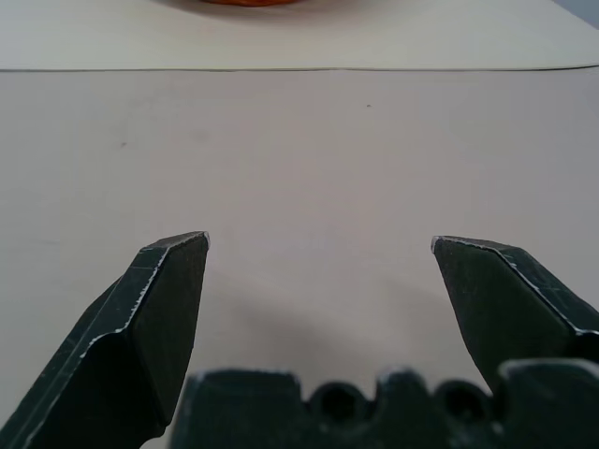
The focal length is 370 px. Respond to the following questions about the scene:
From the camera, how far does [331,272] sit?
5.49 inches

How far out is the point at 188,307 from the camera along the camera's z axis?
8.3 cm

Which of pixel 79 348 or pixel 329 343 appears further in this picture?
pixel 329 343

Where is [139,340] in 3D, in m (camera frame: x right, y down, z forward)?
(-0.024, 0.019, 0.059)

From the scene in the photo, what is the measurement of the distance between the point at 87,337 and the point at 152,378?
0.013m

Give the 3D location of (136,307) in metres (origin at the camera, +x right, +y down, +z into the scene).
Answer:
(-0.026, 0.014, 0.061)

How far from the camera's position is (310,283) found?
13.4 centimetres

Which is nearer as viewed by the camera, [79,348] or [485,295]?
[79,348]

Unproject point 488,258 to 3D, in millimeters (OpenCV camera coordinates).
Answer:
(40, 7, 76)

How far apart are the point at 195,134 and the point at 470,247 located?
0.153 metres

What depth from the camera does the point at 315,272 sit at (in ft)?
0.455

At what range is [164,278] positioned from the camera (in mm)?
70

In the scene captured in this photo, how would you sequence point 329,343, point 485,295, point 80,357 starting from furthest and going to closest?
1. point 329,343
2. point 485,295
3. point 80,357

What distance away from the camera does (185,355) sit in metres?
0.078

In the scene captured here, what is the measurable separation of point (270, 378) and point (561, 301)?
5.0 centimetres

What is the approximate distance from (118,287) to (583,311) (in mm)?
78

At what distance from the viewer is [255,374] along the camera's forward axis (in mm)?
55

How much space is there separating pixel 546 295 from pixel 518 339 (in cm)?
1.0

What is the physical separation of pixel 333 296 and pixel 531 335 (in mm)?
72

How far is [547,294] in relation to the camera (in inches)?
2.49

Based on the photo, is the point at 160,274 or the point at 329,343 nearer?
the point at 160,274

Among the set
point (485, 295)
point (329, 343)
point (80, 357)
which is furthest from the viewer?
point (329, 343)

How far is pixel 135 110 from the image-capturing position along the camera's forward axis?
0.205m
